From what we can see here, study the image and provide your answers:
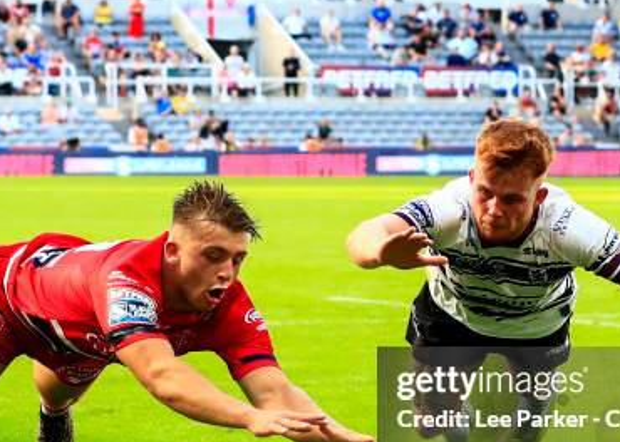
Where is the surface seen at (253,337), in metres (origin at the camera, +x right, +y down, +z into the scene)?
(-0.23, 0.47, 8.05)

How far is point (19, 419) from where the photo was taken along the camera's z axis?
40.5ft

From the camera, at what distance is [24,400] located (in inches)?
519

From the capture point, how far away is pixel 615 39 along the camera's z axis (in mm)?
64881

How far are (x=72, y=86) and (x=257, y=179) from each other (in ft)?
24.3

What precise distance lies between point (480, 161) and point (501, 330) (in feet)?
5.49

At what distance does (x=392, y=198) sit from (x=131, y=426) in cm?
2615

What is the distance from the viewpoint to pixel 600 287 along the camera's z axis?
21405 millimetres

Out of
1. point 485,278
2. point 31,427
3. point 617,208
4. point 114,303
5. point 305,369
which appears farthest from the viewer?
point 617,208

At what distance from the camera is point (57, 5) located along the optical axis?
2316 inches

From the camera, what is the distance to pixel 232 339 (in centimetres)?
804

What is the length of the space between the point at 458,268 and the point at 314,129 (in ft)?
155

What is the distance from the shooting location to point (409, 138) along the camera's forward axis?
57.3 metres

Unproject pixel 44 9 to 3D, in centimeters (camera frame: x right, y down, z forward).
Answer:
(-803, -640, 6001)

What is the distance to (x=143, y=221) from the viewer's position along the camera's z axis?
30372 millimetres

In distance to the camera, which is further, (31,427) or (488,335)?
(31,427)

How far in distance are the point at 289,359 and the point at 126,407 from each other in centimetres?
250

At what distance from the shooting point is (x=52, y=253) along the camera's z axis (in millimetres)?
8486

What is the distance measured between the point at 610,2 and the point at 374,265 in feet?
195

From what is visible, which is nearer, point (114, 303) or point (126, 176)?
point (114, 303)

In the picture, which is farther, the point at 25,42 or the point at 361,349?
the point at 25,42

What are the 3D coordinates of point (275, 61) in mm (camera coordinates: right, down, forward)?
(-1061, -4937, 61338)

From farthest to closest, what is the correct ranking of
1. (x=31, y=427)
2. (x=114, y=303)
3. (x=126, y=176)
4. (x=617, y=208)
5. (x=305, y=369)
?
1. (x=126, y=176)
2. (x=617, y=208)
3. (x=305, y=369)
4. (x=31, y=427)
5. (x=114, y=303)
